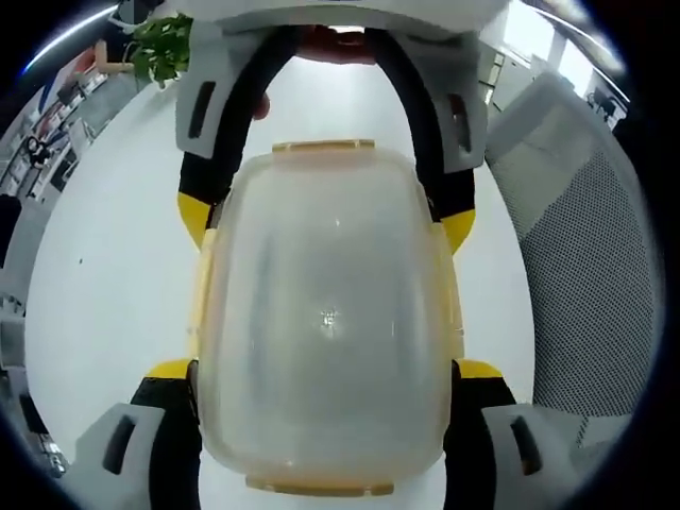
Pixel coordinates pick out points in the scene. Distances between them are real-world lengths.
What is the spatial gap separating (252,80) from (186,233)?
0.569 ft

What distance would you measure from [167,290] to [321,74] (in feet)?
1.378

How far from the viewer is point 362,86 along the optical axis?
29.0 cm

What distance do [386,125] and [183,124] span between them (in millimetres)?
238

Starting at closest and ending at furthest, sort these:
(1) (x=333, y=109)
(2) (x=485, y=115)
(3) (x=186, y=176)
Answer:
(2) (x=485, y=115) → (3) (x=186, y=176) → (1) (x=333, y=109)

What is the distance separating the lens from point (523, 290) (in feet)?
0.499

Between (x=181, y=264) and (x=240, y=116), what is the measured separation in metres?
0.156

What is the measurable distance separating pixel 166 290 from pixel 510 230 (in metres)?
0.342

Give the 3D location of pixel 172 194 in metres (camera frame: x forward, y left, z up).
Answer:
(0.212, 0.192, 0.074)

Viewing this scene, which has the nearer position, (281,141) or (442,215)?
(442,215)

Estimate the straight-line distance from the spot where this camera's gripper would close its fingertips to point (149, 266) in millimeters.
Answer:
200

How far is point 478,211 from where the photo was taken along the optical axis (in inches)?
7.34

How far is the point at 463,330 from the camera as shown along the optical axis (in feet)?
0.493

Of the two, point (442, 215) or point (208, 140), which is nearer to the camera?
point (208, 140)

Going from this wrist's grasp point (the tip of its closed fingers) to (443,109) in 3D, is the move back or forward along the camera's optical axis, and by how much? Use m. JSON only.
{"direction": "back", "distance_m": 0.059}

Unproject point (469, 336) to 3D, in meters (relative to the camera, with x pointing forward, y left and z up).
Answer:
(0.142, -0.104, -0.061)

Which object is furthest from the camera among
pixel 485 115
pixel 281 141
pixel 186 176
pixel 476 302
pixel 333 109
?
pixel 333 109

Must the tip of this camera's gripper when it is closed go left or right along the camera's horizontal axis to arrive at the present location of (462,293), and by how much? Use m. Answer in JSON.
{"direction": "right", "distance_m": 0.105}

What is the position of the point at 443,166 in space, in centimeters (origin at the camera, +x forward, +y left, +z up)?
(8.2, -4.7, 3.9)

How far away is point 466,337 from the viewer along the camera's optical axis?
0.142 metres

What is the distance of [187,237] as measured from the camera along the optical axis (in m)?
0.186

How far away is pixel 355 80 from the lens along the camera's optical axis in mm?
302

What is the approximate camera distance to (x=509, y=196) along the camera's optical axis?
0.698 ft

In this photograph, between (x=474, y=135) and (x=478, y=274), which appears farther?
(x=478, y=274)

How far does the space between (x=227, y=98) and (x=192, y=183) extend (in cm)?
4.8

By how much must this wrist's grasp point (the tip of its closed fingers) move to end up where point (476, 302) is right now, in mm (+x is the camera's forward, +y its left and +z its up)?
(28, -118, 14)

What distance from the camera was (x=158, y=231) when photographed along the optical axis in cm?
19.2
